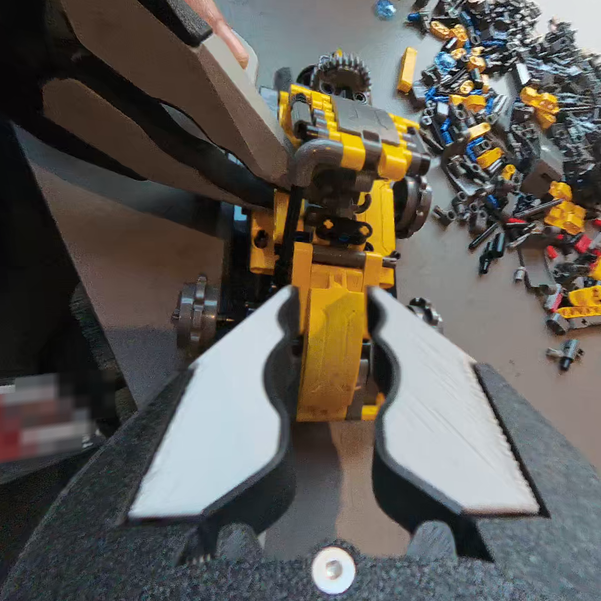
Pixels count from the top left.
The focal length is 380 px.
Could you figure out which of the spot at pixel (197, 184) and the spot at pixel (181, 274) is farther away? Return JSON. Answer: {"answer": "spot at pixel (181, 274)"}
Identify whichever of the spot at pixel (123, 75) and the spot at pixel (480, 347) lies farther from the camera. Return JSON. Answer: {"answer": "spot at pixel (480, 347)"}
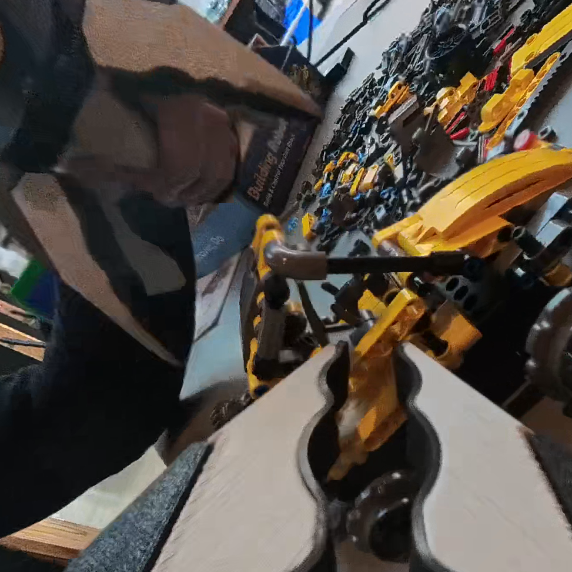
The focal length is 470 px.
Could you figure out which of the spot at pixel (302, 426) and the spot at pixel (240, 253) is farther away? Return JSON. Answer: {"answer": "spot at pixel (240, 253)"}
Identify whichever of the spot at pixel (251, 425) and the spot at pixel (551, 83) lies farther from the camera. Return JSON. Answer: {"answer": "spot at pixel (551, 83)"}
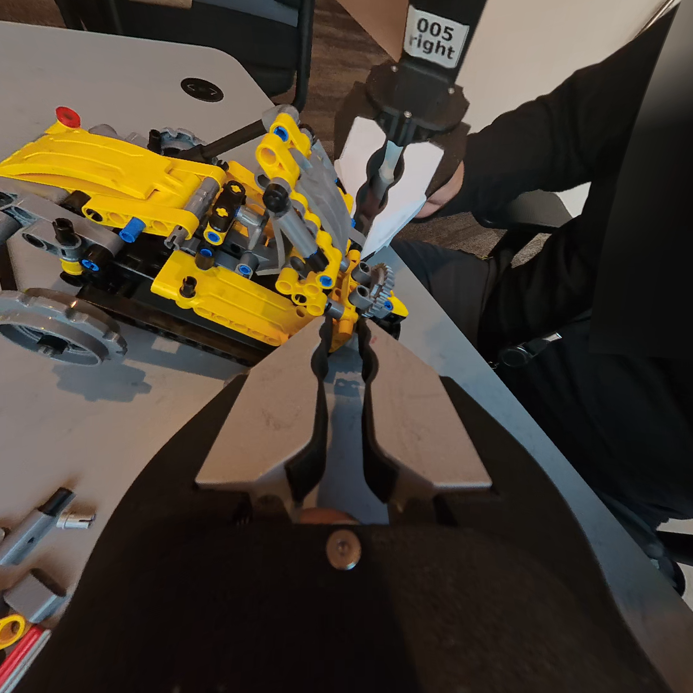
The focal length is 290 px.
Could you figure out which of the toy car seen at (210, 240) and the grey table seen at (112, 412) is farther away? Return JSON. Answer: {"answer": "grey table"}
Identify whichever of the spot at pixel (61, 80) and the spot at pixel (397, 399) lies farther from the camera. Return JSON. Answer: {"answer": "spot at pixel (61, 80)"}
